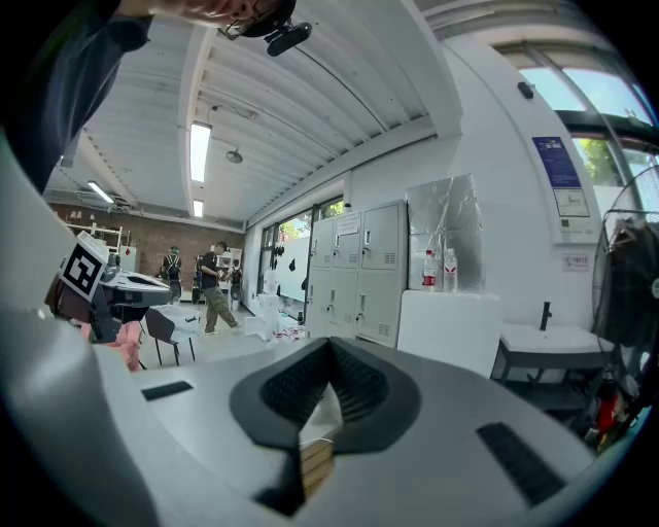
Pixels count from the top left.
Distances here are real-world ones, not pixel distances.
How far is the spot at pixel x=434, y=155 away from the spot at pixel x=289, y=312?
11.5 feet
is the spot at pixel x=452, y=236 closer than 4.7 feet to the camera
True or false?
true
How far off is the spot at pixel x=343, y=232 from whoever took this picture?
4.0 feet
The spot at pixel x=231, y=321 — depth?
8.2 feet
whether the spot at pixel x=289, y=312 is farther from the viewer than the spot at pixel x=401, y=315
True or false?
true
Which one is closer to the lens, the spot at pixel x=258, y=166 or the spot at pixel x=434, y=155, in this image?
the spot at pixel x=434, y=155
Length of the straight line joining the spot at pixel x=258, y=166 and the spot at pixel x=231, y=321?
8.9 feet
